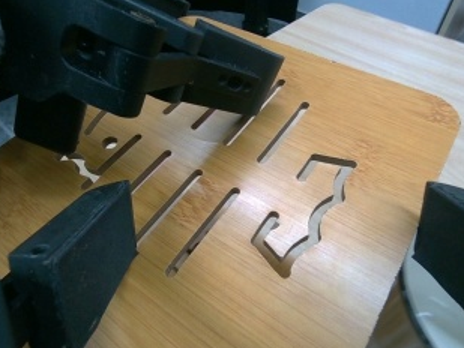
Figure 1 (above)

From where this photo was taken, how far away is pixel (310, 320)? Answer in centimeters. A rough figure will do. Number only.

8

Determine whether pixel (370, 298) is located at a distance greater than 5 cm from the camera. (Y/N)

Y.

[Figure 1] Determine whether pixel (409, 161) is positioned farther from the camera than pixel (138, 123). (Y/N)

N.

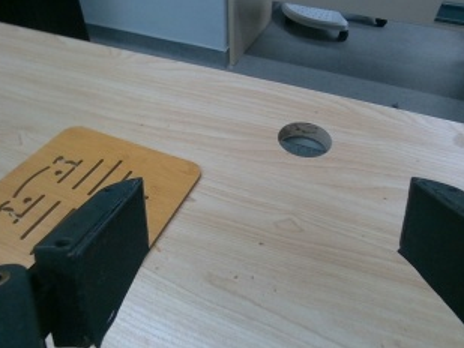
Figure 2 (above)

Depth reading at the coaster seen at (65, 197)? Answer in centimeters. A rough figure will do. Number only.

25

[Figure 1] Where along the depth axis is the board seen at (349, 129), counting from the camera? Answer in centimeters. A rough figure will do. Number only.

10

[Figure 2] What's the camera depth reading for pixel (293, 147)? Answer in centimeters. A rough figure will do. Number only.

29

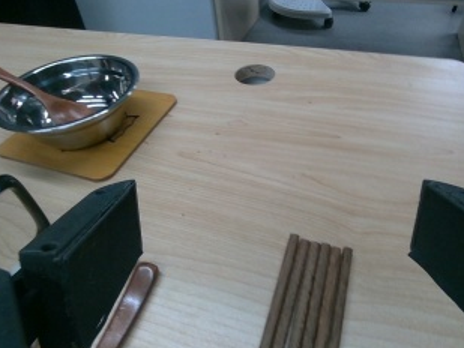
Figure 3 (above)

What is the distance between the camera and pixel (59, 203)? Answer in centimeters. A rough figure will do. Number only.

28

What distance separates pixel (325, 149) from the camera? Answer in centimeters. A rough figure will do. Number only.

30

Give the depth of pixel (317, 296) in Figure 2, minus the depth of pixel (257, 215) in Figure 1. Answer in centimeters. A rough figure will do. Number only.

11

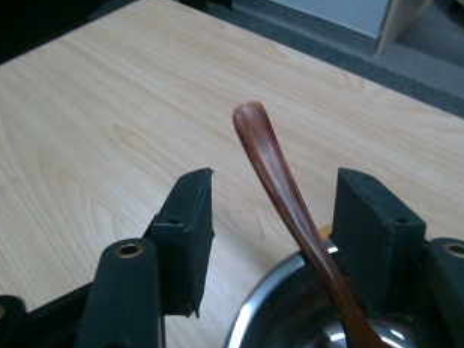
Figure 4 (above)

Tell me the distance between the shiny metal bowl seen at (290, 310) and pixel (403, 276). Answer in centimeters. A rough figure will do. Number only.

8

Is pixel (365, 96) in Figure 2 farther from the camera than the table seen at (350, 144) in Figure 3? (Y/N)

Y.

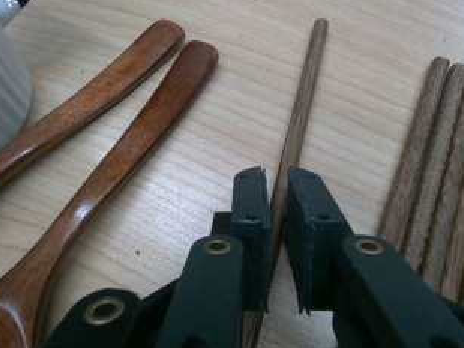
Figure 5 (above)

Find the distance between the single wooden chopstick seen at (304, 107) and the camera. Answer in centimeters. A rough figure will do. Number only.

13

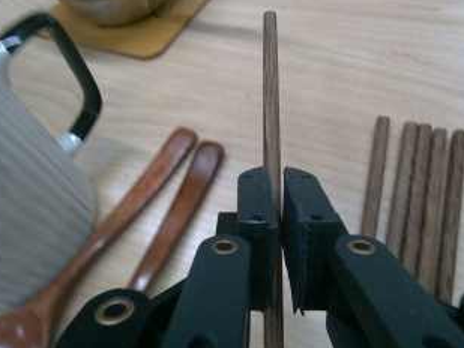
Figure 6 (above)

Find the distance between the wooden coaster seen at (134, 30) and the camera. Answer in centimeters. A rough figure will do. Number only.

27

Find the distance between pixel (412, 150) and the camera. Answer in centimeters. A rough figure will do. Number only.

17

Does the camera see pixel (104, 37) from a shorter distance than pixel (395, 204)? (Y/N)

N.

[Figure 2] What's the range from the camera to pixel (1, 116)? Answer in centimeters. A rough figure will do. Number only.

32

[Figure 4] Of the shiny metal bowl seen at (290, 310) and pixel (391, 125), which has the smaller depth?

shiny metal bowl seen at (290, 310)

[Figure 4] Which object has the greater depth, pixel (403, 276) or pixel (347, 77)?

pixel (347, 77)

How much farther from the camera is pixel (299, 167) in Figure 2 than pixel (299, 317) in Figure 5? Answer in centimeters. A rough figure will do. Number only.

17

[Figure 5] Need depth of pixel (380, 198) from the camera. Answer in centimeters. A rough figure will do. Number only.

12

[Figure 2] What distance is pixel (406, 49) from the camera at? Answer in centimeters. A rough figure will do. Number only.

168

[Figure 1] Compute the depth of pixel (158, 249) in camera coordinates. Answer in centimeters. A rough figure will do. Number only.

9

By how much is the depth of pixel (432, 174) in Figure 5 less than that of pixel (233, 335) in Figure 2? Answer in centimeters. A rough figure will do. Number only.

7

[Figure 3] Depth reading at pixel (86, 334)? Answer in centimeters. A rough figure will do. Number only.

7

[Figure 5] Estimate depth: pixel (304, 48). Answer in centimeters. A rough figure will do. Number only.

15

